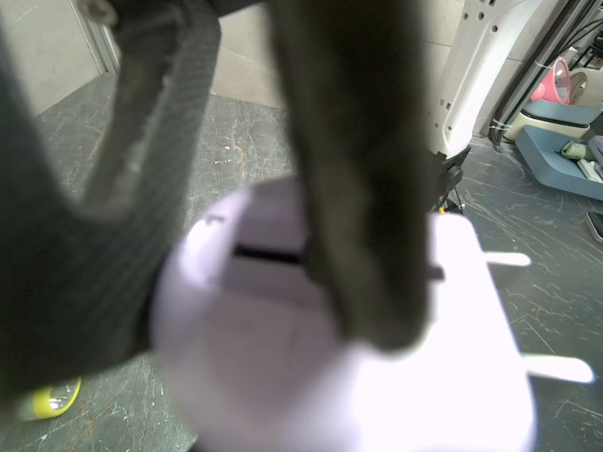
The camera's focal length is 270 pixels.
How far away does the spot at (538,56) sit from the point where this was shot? 53.7 centimeters.
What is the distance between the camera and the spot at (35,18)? 54.9 centimeters.
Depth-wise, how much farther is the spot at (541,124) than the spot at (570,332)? 26.1 centimeters.
